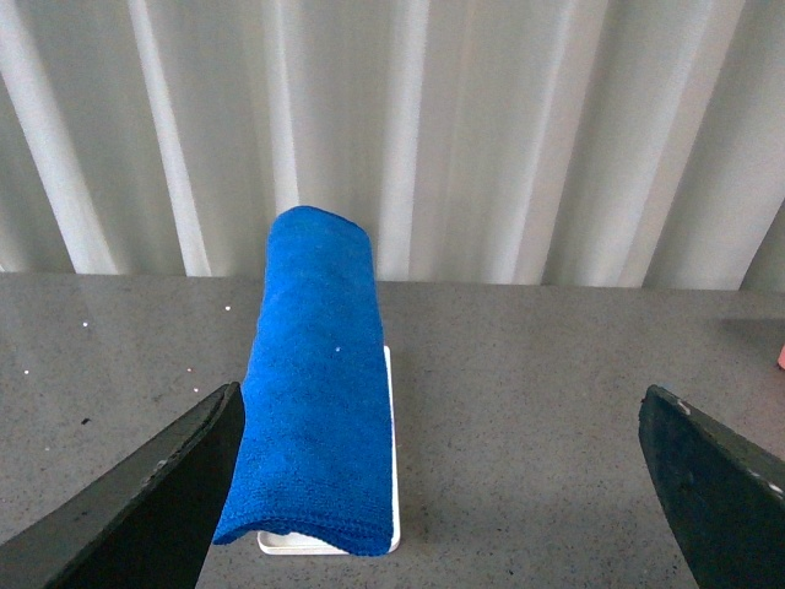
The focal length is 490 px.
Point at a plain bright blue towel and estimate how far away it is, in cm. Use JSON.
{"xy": [314, 459], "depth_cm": 26.7}
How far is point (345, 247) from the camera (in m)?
0.463
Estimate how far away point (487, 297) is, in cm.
69.9
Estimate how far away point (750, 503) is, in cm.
7.3
